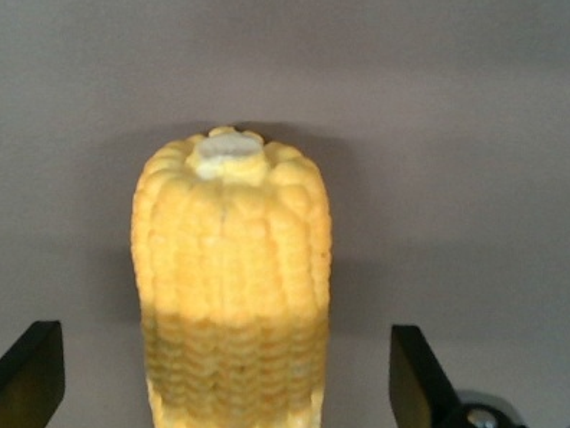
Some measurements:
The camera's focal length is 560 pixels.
[INFO] the corn located at [231, 232] distance from fingertips: 59 mm
